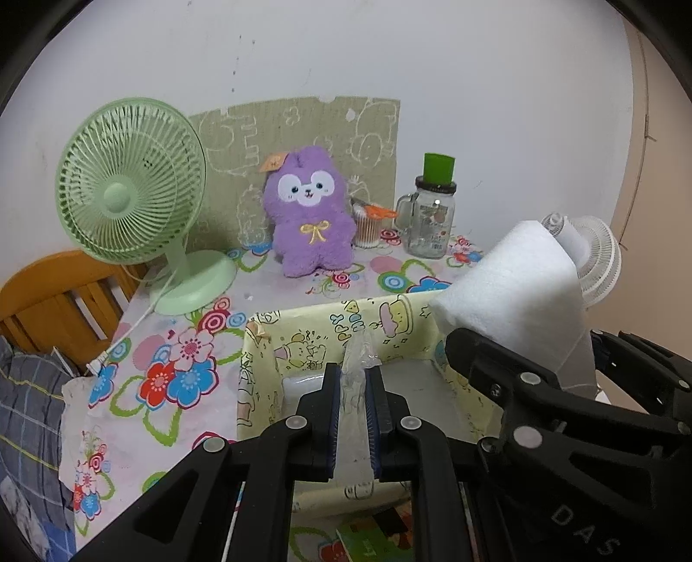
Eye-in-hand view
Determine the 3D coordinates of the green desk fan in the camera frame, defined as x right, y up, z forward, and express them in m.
[-0.246, 0.092, 0.219]

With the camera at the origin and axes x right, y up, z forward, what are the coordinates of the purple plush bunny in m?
[-0.067, 0.172, 0.387]

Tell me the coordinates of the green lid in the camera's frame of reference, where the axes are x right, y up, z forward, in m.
[0.144, 0.219, 0.372]

